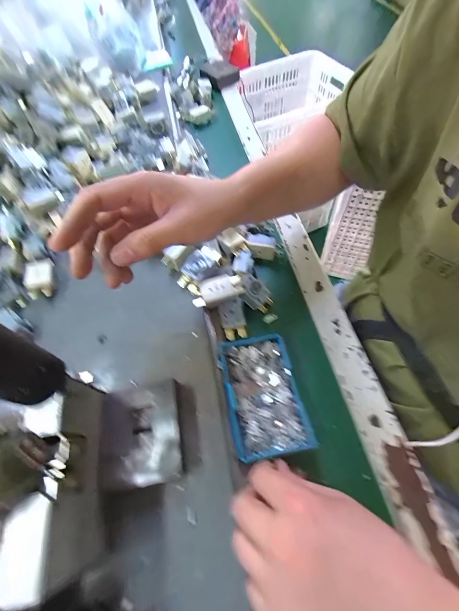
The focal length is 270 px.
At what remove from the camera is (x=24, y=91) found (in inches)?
17.23

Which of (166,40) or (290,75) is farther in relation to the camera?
(290,75)

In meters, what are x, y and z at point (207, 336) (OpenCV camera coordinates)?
(-0.025, 0.035, 0.304)

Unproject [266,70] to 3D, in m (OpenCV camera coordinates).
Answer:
(0.133, -0.850, 0.973)

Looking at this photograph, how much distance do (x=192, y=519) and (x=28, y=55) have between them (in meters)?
0.796

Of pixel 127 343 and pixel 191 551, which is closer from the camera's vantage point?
pixel 191 551

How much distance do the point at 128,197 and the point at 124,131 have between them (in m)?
0.371

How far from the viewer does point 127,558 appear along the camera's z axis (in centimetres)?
21.3

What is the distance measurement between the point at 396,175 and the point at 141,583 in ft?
1.416

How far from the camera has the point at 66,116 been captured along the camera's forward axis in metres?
0.429

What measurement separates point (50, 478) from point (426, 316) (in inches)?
12.64

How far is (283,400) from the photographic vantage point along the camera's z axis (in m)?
0.282

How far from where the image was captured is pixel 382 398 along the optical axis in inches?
11.05

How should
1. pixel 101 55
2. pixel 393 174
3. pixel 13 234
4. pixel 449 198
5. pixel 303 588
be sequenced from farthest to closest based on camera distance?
pixel 101 55
pixel 13 234
pixel 393 174
pixel 449 198
pixel 303 588

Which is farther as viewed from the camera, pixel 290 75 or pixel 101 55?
pixel 290 75

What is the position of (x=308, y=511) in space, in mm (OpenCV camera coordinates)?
(50, 130, 170)

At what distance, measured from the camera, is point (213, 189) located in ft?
0.714

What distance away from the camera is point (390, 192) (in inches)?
11.91

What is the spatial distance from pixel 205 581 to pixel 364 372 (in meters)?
0.233

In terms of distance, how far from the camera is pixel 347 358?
1.002ft

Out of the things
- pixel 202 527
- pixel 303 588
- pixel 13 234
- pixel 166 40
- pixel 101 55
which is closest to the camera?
pixel 303 588

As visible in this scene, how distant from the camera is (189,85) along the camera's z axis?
644 mm

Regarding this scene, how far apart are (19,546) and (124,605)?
103mm
